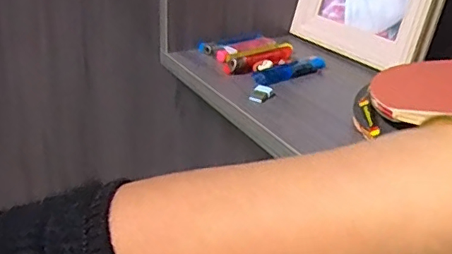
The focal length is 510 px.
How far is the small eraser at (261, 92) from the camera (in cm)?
43.8
